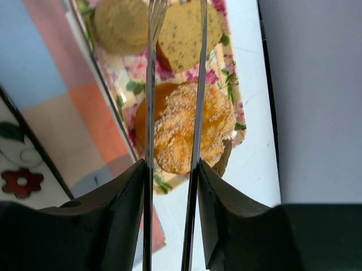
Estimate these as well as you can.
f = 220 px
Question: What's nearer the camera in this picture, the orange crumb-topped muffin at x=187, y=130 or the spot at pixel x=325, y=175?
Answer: orange crumb-topped muffin at x=187, y=130

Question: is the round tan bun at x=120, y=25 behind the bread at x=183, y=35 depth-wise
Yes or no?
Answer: No.

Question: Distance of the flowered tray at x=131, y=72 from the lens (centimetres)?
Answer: 28.7

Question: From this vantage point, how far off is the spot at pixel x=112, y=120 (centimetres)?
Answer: 28.4

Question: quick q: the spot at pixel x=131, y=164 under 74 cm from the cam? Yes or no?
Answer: Yes.

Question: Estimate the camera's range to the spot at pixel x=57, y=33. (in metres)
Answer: 0.230

